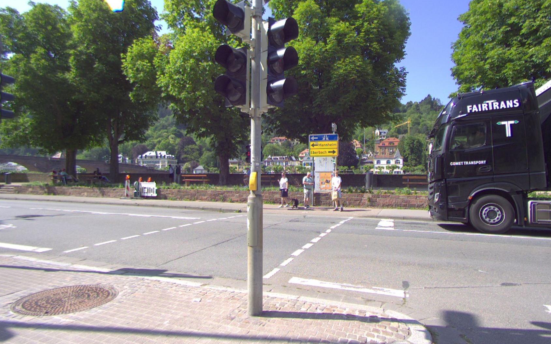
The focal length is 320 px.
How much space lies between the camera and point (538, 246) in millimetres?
6510

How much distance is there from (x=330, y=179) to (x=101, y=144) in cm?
3040

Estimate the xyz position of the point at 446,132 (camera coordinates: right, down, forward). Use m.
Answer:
(4.89, -1.10, 9.19)

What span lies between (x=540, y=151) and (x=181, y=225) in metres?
9.84

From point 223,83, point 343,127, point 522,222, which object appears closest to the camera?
point 223,83

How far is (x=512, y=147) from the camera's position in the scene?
8.66m

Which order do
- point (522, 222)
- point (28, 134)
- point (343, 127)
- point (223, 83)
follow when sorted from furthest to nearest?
1. point (28, 134)
2. point (343, 127)
3. point (522, 222)
4. point (223, 83)

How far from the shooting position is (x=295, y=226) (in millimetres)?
8903

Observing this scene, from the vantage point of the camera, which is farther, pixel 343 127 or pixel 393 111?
pixel 343 127

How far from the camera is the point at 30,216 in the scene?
1073cm

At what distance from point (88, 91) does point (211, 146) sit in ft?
32.9

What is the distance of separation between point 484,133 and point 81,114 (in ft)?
110

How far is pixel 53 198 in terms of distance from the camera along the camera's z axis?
755 inches

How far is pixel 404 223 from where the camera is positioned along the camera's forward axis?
9.99 metres

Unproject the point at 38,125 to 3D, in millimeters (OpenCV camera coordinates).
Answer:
(-20424, -3863, 27397)

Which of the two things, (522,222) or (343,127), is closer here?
(522,222)

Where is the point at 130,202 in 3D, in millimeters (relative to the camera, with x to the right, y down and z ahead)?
(-7735, 1550, 16989)

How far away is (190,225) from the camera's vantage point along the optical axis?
9.16 m

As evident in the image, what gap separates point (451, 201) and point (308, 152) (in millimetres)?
8538

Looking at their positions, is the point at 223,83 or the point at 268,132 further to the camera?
the point at 268,132

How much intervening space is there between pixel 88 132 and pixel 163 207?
22197 millimetres

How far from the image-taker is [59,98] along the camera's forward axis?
91.7ft

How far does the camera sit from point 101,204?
15.5 m
